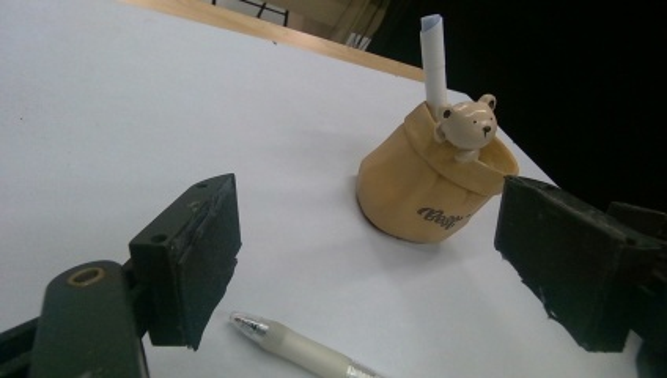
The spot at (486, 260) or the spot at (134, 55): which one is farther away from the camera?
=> The spot at (486, 260)
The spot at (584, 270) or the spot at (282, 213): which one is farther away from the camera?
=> The spot at (282, 213)
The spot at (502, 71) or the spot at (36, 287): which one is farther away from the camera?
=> The spot at (502, 71)
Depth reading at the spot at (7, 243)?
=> 12.5cm
